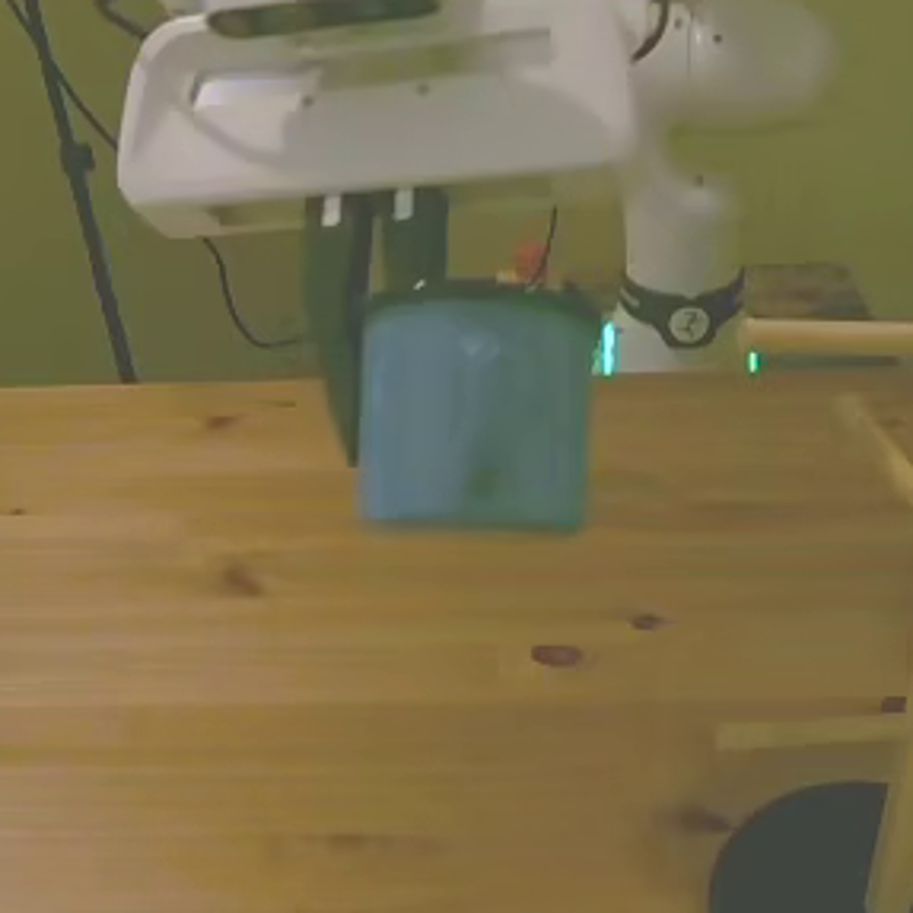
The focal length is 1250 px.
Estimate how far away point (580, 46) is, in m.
0.444
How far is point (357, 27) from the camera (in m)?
0.468
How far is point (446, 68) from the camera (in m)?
0.455
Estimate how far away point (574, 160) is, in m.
0.449
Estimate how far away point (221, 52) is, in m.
0.483
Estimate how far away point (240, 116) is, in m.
0.472
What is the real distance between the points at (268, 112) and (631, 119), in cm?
13.7
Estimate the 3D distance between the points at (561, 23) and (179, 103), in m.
0.150
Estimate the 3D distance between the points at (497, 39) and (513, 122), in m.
0.036
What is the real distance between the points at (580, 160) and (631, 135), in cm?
2.0
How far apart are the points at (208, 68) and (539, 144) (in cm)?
13.9
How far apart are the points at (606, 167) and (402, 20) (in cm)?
9.5
